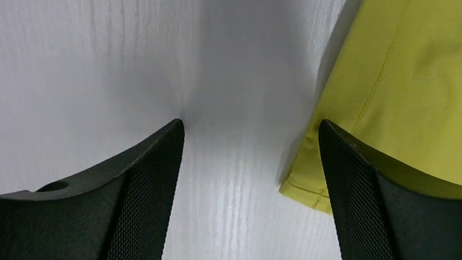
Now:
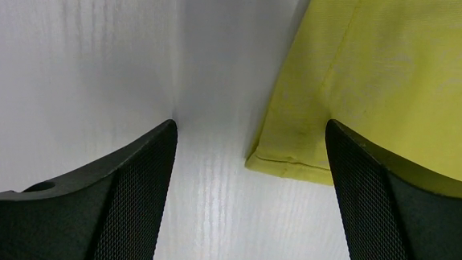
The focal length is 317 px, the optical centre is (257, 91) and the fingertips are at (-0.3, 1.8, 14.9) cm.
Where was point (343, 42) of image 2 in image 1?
[377, 80]
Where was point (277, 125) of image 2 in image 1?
[312, 154]
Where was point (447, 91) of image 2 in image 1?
out of view
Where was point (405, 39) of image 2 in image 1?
[434, 75]
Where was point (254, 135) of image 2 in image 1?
[289, 161]
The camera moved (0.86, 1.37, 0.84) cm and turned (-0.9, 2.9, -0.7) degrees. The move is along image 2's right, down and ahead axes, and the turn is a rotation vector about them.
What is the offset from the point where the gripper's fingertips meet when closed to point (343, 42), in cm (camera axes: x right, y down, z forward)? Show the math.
In image 1: (377, 80)
Lens distortion: small
With the camera's turn undone = (377, 80) rotated by (0.9, -2.9, 0.7) degrees = (359, 77)
Parallax in y = 77 − 42 = 35 px
Pixels from centre = 77 − 91 = -14 px
Depth = (focal length × move down − pixels from centre × move ahead) ÷ parallax = (317 × 1.37 − (-14) × 0.84) ÷ 35 = (434.29 − (-11.76)) ÷ 35 = 446.05 ÷ 35 = 12.7 cm
Right of the camera = (x − centre x) × depth ÷ focal length = (343 − 257) × 12.7 ÷ 317 = 3.4 cm
Down from the camera = (y − centre y) × depth ÷ focal length = (42 − 91) × 12.7 ÷ 317 = -2.0 cm
Offset = (right, down, depth) − fingertips = (3.4, -2.0, 12.7) − (-0.3, 1.8, 14.9) = (3.7, -3.8, -2.2) cm
Between the fingers? no
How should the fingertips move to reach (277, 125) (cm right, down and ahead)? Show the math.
In image 1: (312, 154)
Lens distortion: small
With the camera's turn undone = (312, 154) rotated by (0.9, -2.9, 0.7) degrees = (295, 149)
Parallax in y = 149 − 125 = 24 px
Pixels from centre = 149 − 91 = 58 px
Depth = (focal length × move down − pixels from centre × move ahead) ÷ parallax = (317 × 1.37 − 58 × 0.84) ÷ 24 = (434.29 − 48.72) ÷ 24 = 385.57 ÷ 24 = 16.1 cm
Right of the camera = (x − centre x) × depth ÷ focal length = (277 − 257) × 16.1 ÷ 317 = 1.0 cm
Down from the camera = (y − centre y) × depth ÷ focal length = (125 − 91) × 16.1 ÷ 317 = 1.7 cm
Offset = (right, down, depth) − fingertips = (1.0, 1.7, 16.1) − (-0.3, 1.8, 14.9) = (1.3, -0.1, 1.2) cm
Between the fingers? maybe
